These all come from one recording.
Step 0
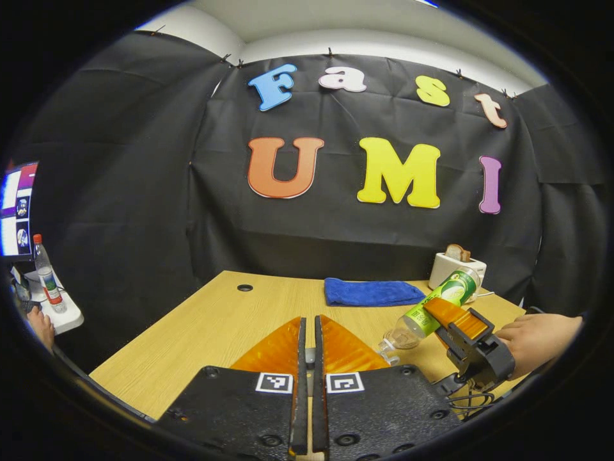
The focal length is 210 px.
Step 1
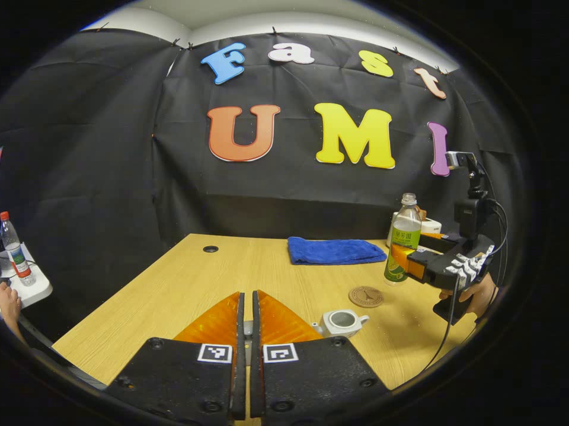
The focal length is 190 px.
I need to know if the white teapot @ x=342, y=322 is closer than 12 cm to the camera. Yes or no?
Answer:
No
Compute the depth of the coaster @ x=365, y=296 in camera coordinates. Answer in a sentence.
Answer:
It's about 37.1 cm away.
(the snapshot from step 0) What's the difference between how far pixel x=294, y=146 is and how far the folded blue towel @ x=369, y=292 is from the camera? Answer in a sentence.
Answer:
Pixel x=294, y=146 is 16.7 cm farther back.
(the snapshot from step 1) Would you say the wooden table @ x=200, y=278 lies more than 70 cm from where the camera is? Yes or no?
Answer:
No
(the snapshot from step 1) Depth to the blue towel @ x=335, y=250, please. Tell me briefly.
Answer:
Somewhere near 61.3 cm.
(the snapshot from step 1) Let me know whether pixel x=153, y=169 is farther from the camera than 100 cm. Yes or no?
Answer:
No
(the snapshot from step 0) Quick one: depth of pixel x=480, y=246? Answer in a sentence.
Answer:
It's 65.4 cm away.
